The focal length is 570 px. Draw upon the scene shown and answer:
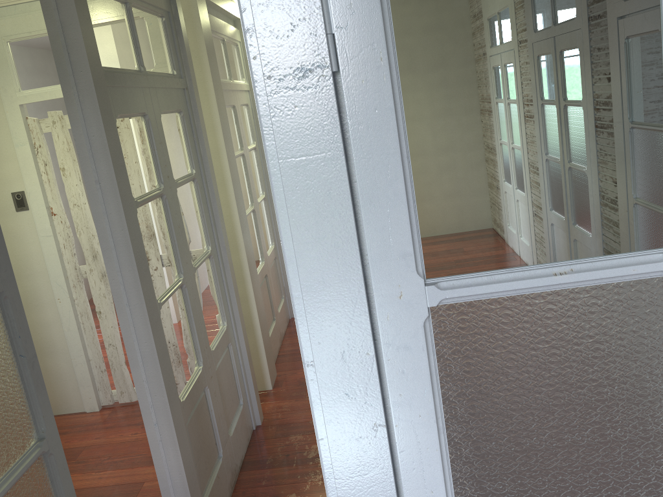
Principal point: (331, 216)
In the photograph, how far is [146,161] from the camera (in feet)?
12.3

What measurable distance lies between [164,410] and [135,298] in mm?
469

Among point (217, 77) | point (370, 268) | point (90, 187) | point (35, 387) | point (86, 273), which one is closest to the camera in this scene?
point (370, 268)

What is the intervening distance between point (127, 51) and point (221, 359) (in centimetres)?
348

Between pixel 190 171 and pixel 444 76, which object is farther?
pixel 190 171

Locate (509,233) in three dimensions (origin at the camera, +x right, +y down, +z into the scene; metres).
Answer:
(0.26, 0.02, 0.84)

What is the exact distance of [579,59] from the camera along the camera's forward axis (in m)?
0.78

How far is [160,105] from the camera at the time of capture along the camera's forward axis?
9.00 ft

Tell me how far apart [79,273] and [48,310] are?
1.16 feet

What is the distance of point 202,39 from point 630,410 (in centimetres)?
325

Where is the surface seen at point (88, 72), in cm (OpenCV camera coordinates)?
(-84, -50, 199)

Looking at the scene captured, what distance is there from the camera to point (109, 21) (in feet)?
11.6

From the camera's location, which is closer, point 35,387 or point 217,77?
point 35,387

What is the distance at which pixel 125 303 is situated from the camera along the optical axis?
7.09 feet

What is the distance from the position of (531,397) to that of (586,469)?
16 centimetres

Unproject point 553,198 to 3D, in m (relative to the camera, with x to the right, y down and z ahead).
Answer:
(0.32, -0.03, 0.83)

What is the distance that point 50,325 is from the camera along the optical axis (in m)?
4.00

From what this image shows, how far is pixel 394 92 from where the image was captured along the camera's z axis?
31.4 inches

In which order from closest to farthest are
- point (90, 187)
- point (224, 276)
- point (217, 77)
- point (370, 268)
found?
1. point (370, 268)
2. point (90, 187)
3. point (224, 276)
4. point (217, 77)

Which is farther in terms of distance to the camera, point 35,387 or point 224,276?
point 224,276

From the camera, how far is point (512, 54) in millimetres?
787

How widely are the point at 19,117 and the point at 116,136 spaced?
202 cm

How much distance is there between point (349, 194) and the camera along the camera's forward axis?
814 millimetres
